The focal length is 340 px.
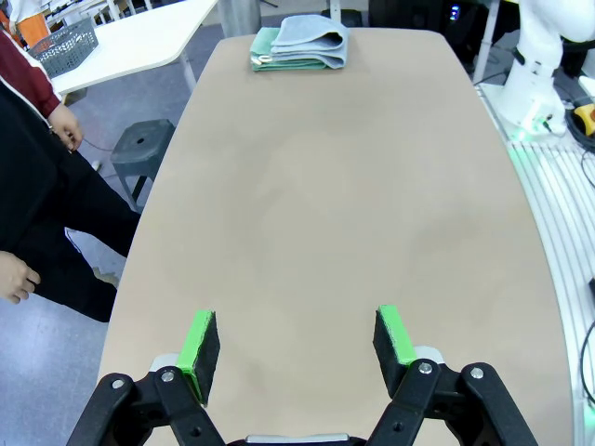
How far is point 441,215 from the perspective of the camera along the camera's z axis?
43.7cm

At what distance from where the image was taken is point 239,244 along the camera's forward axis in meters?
0.45

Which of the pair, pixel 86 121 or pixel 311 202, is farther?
pixel 86 121

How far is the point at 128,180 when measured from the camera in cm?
163.6

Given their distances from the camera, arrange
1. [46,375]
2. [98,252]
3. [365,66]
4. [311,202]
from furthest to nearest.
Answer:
[98,252] → [46,375] → [365,66] → [311,202]

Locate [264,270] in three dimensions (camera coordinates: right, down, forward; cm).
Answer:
(-3.9, 5.1, 42.0)

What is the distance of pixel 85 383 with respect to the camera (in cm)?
119.6

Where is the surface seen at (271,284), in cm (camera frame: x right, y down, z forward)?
(-3.0, 6.7, 40.9)

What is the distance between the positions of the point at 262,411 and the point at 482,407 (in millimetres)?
303

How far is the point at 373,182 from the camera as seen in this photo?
0.48m

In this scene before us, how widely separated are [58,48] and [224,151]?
1.11 m

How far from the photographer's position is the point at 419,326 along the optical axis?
0.36m

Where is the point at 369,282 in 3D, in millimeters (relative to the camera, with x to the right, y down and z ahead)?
(89, 62, 397)

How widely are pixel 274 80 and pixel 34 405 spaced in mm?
1766

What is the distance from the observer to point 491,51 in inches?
86.71

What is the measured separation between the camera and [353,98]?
59.1 centimetres

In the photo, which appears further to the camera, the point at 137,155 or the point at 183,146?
the point at 137,155

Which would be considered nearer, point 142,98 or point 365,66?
point 365,66

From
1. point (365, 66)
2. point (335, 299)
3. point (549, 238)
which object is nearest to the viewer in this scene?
point (335, 299)

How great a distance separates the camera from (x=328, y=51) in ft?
2.08

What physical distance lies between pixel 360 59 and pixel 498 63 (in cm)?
228.3

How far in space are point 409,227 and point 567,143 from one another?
65.2cm

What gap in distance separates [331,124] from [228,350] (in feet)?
1.29
